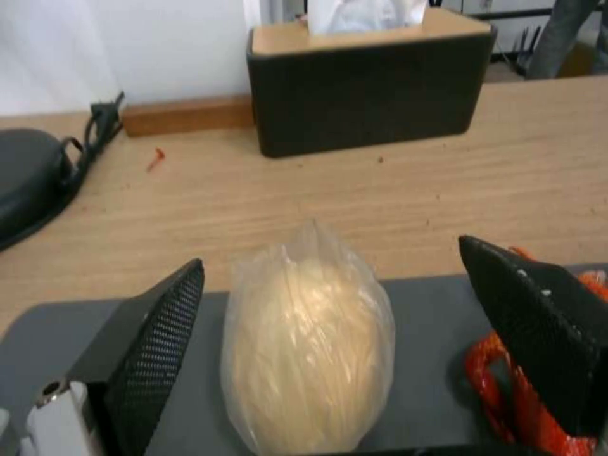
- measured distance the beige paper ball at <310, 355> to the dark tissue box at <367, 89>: 258 mm
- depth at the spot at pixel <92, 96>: 391 mm
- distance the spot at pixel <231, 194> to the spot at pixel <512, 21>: 2769 mm
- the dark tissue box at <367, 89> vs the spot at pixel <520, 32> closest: the dark tissue box at <367, 89>
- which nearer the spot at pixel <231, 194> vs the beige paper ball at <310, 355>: the beige paper ball at <310, 355>
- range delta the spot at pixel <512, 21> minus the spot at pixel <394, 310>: 2034 mm
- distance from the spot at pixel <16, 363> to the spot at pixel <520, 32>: 3003 mm
